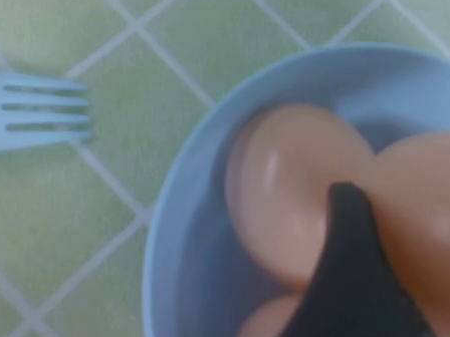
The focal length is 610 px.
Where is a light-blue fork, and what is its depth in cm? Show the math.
Pixel: (13, 110)
Edges: (11, 73), (17, 148)
Apparent span = sqrt((17 - 11)^2 + (148 - 73)^2) = 75 px
Actual span ≈ 2.5 cm
Depth = focal length * actual span / apparent span = 610 * 2.5 / 75 = 20.3 cm
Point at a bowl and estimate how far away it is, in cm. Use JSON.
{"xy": [184, 197], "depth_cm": 16.4}
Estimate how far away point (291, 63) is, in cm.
16.8
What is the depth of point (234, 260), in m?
0.180
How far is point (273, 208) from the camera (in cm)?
15.8
